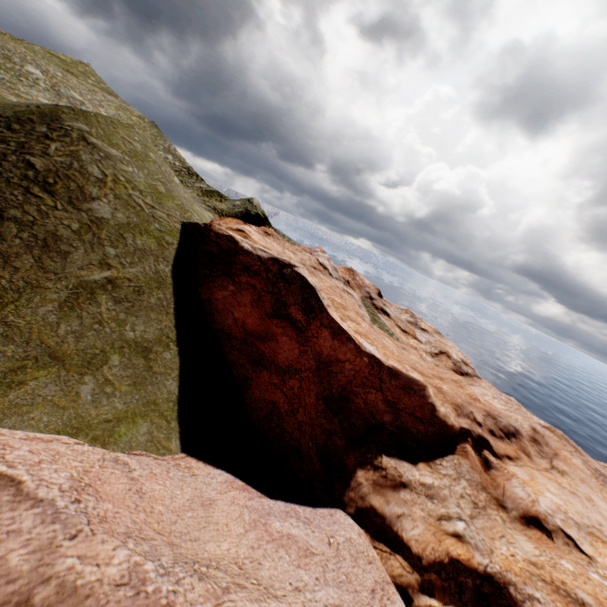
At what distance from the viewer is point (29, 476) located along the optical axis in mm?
9398

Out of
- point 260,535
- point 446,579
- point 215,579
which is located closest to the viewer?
point 215,579

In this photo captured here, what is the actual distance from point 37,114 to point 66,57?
67866 millimetres

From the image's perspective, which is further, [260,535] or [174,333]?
[174,333]

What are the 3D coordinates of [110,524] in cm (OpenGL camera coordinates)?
(-604, -693, -949)

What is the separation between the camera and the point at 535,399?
3137 inches

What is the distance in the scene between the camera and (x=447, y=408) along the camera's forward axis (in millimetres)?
23188

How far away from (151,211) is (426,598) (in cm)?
2659

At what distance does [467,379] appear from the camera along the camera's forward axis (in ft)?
119

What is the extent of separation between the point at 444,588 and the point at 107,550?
1529 cm

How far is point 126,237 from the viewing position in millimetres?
18359

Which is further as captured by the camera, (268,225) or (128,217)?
(268,225)

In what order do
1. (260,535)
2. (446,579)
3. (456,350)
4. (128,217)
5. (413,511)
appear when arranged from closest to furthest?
(260,535) → (446,579) → (413,511) → (128,217) → (456,350)

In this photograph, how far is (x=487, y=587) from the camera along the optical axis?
14625 millimetres

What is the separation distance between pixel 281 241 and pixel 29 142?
738 inches

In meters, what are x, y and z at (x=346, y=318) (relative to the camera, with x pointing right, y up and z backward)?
(3.23, -1.10, -22.73)

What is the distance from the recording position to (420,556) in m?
15.3

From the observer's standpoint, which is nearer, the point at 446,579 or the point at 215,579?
the point at 215,579

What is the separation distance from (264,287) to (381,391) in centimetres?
1057

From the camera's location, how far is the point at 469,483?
66.6 ft

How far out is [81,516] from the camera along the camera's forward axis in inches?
359

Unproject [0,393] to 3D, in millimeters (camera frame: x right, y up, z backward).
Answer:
(-11521, -3408, -11539)

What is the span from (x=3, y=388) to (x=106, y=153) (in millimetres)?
15661
